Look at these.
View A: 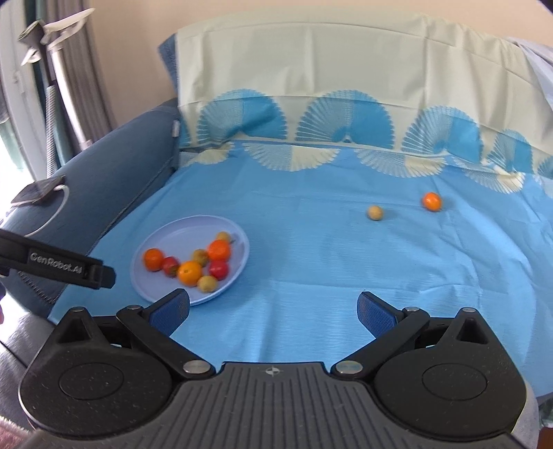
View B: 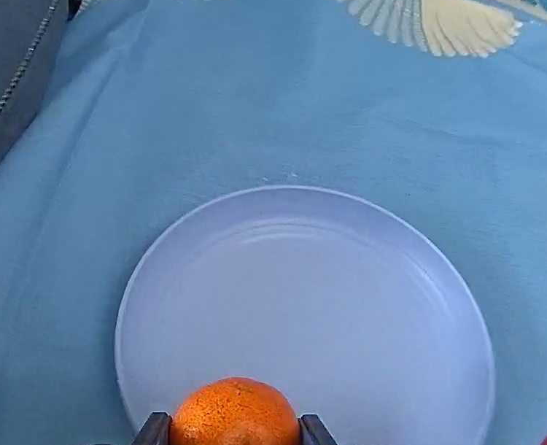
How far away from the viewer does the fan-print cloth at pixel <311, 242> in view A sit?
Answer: Estimated at 41.0 cm.
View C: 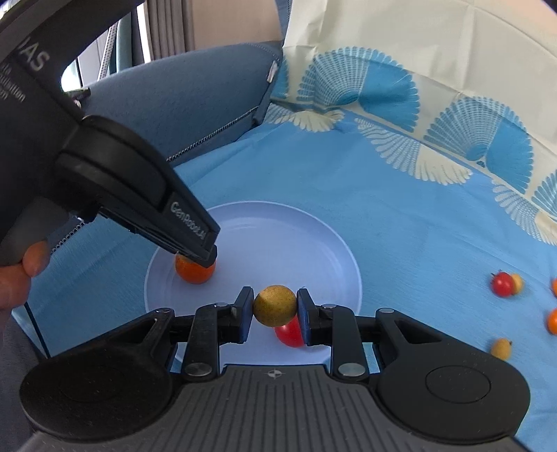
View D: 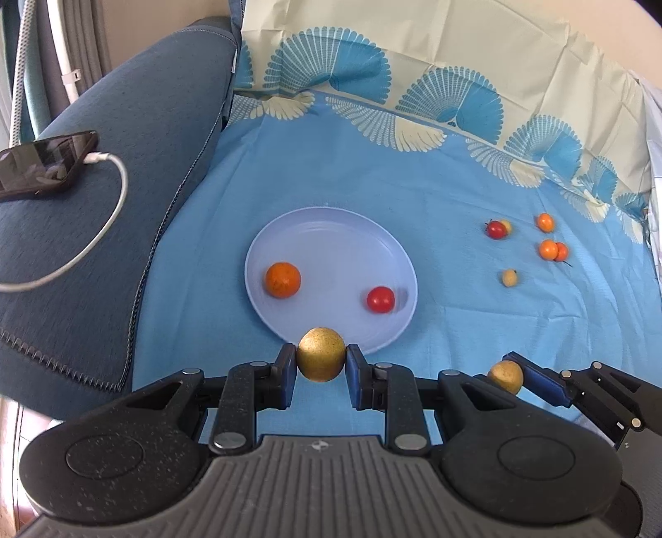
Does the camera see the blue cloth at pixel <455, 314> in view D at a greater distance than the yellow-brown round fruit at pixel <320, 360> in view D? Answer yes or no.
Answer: yes
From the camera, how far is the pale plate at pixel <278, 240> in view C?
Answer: Approximately 26.8 cm.
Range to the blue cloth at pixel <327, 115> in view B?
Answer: Roughly 38.3 cm from the viewpoint.
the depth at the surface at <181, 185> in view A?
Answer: Around 56.8 cm.
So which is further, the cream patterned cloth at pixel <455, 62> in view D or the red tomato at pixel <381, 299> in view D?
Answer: The farther one is the cream patterned cloth.
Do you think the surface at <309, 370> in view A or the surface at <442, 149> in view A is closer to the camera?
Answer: The surface at <309, 370> in view A sits closer.
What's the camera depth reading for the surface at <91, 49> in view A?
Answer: About 64.7 cm.
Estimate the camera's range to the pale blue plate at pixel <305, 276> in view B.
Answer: 29.2 cm.
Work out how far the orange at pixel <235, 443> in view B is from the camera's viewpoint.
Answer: 11.7 cm.
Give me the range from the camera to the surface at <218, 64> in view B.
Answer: Its depth is about 39.5 cm.
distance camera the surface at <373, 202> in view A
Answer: I'd say 47.2 cm.
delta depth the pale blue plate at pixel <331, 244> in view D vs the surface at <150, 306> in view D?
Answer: It's 11.2 cm farther away.
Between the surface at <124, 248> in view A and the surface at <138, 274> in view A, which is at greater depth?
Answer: The surface at <124, 248> in view A is further away.
